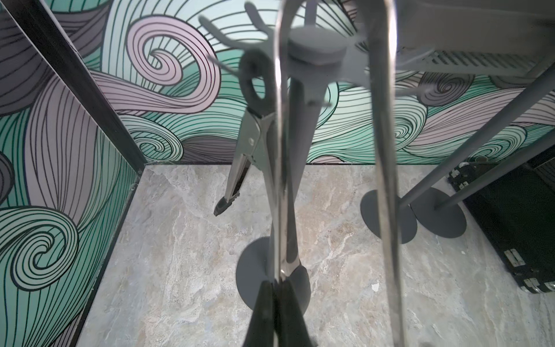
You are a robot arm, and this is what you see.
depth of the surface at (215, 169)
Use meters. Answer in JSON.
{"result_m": 0.553}
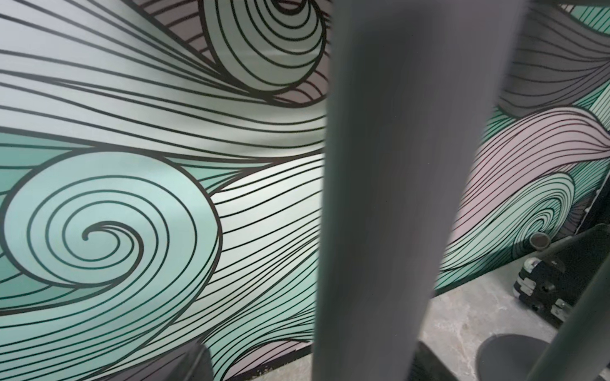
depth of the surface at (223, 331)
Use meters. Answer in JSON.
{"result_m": 0.298}
